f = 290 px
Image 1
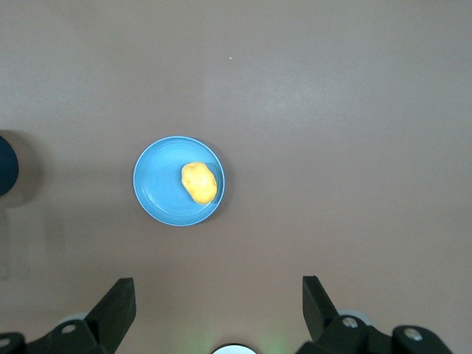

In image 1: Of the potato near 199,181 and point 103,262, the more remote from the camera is point 103,262.
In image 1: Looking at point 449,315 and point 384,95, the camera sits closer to point 384,95.
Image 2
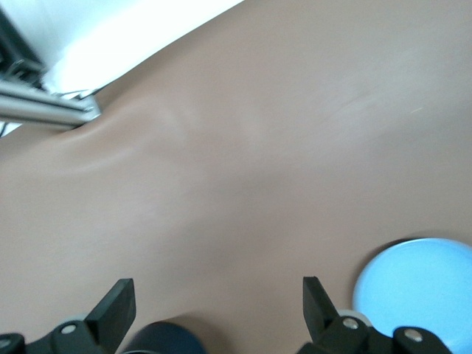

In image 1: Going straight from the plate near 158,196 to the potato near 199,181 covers 11.7 cm.
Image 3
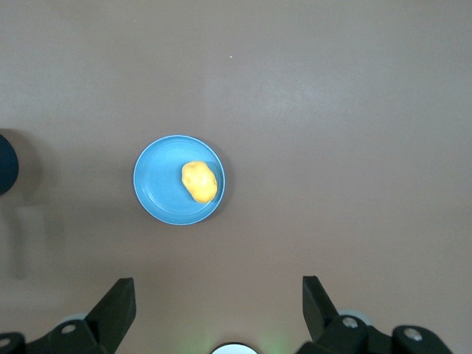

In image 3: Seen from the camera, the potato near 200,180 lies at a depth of 59.0 cm.
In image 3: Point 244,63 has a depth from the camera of 60.0 cm.
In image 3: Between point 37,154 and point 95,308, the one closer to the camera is point 95,308.
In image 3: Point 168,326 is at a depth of 71.1 cm.
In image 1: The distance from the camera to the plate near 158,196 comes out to 64.3 cm.
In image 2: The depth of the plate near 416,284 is 43.2 cm.
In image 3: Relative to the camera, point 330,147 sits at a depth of 63.0 cm.
